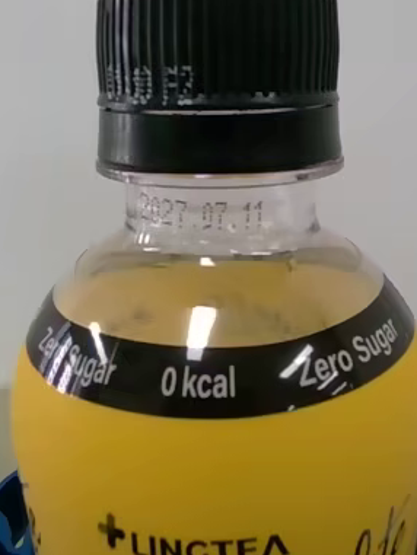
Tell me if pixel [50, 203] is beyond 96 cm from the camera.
No
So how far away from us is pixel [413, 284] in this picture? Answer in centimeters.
35.3 cm
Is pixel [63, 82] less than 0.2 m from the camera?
No
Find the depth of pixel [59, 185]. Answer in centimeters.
40.2 cm
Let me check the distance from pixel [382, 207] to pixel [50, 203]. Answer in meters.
0.228 m
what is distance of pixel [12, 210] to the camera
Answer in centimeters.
41.8 cm
